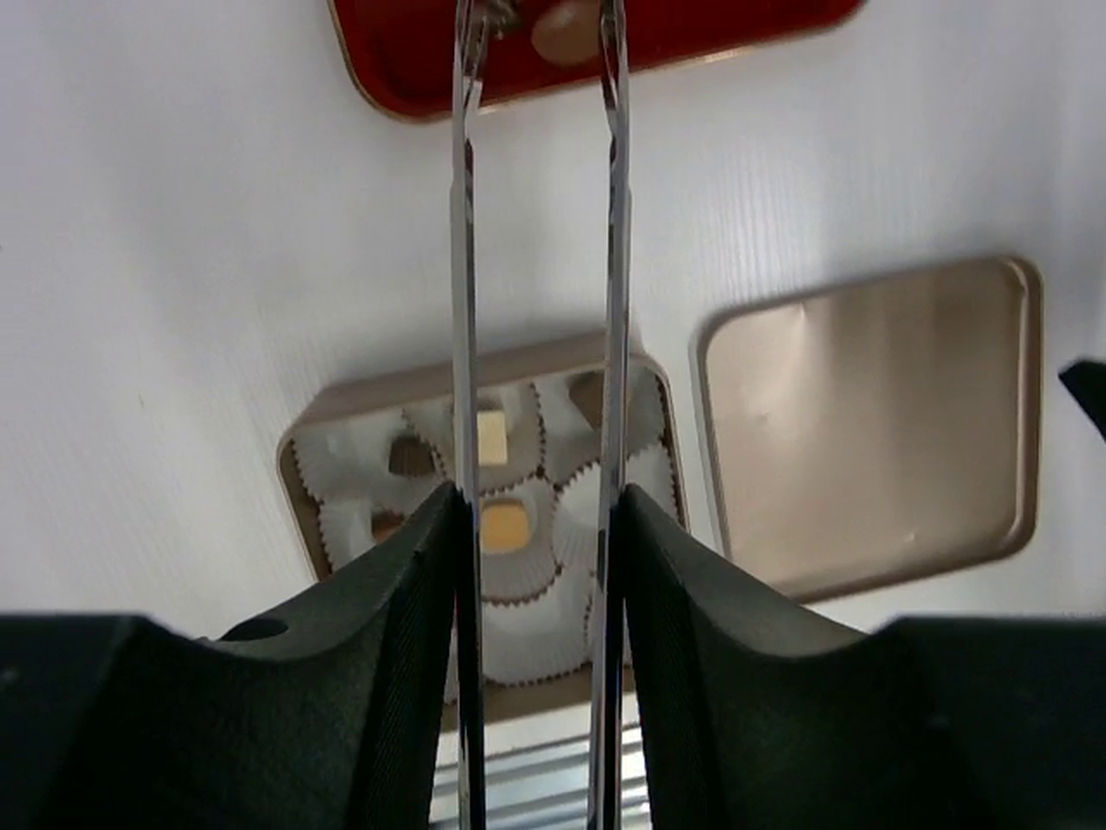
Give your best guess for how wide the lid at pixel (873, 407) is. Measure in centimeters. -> About 19.5 centimeters
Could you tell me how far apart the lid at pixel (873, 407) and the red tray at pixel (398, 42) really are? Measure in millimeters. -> About 310 millimeters
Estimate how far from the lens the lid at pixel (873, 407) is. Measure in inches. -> About 15.0 inches
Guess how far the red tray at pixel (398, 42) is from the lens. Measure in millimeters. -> About 307 millimeters
